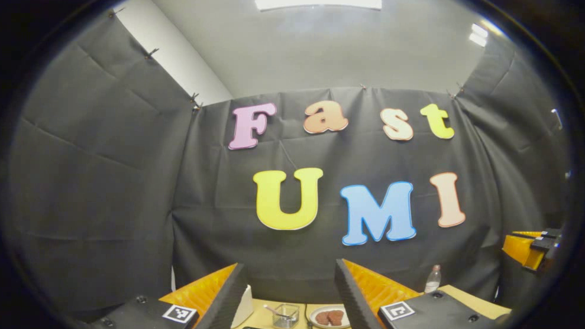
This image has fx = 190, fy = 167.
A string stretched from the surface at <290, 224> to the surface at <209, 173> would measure 0.605 m.
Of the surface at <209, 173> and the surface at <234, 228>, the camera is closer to the surface at <234, 228>.
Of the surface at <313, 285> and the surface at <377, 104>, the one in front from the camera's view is the surface at <313, 285>.
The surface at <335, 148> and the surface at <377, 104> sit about 0.473 m from each other.
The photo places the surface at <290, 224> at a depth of 0.878 m.
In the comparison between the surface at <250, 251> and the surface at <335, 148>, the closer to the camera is the surface at <250, 251>.
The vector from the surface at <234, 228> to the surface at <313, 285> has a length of 0.530 m.
